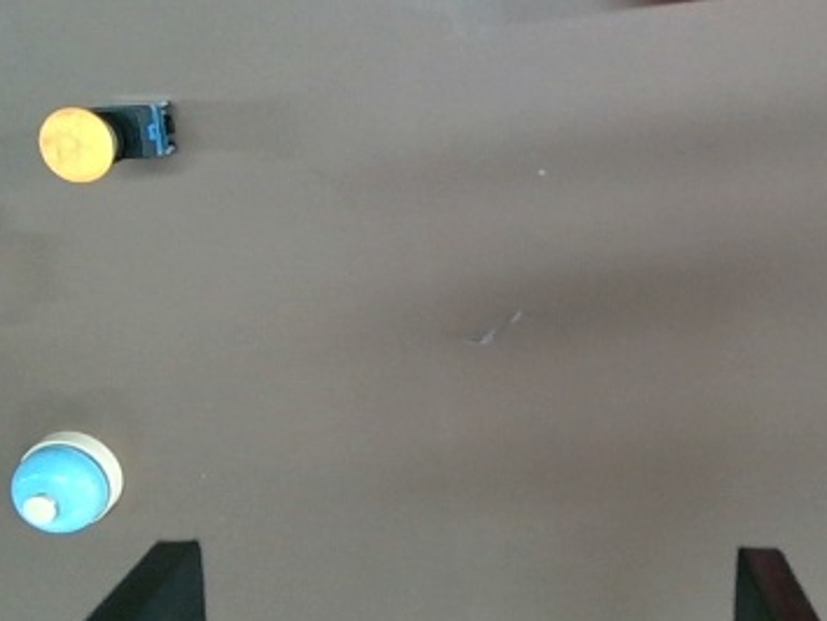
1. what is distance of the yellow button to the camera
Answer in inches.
18.1 inches
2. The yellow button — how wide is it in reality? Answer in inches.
1.6 inches
